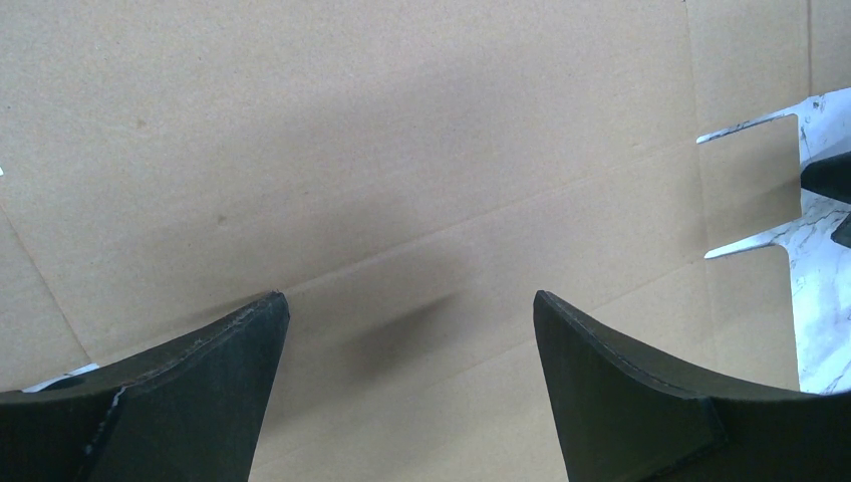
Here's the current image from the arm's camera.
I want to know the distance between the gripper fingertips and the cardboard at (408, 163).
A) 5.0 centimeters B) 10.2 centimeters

A

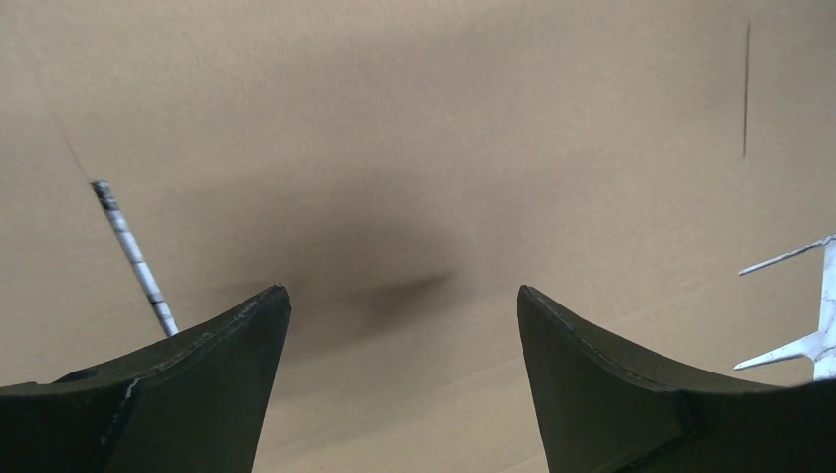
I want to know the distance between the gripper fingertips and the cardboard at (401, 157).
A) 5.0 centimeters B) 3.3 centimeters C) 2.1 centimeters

A

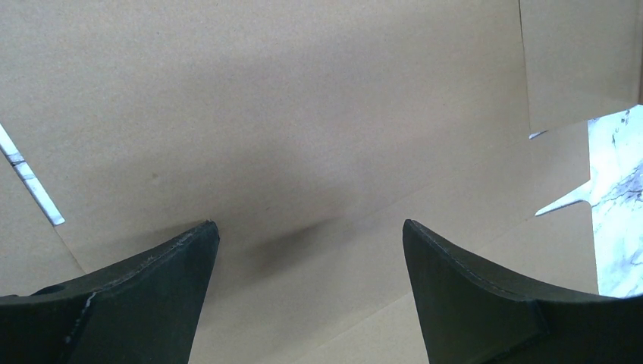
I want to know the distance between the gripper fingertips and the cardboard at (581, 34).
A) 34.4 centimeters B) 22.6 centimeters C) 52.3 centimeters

B

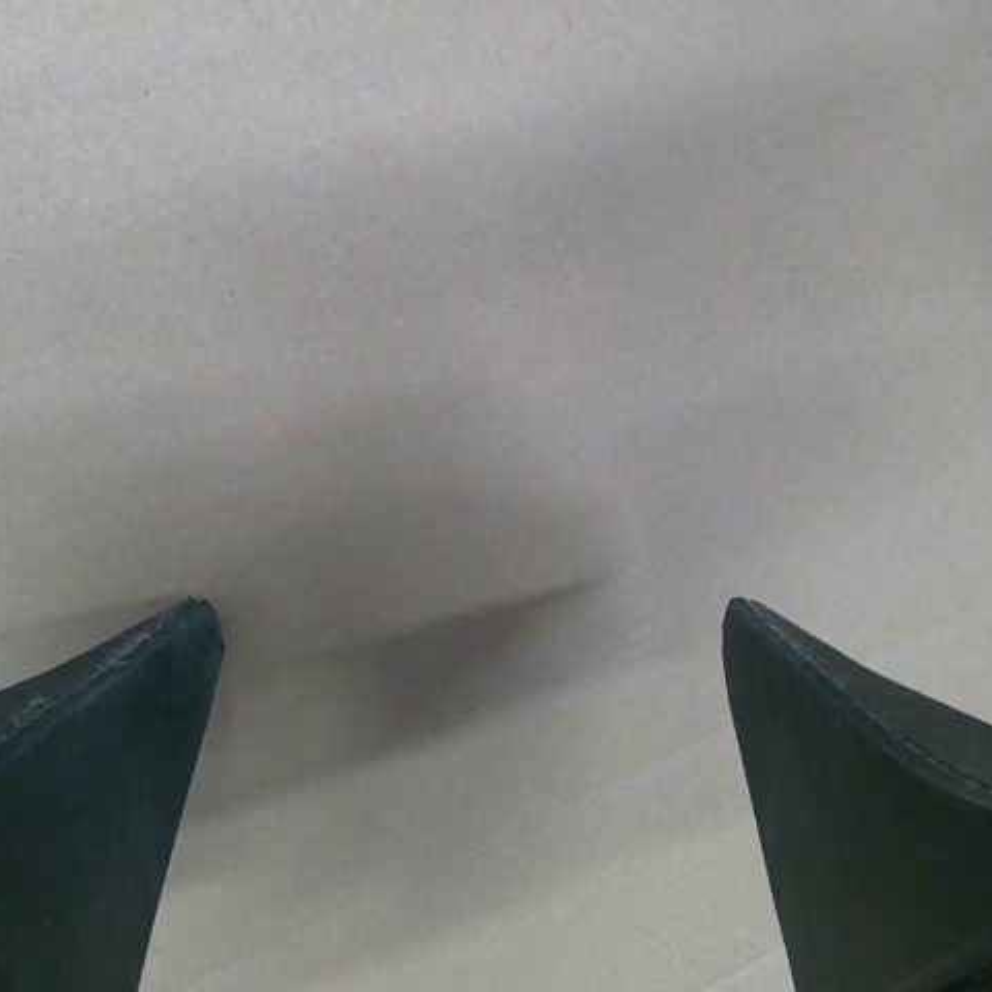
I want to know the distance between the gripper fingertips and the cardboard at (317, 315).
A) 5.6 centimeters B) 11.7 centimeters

A

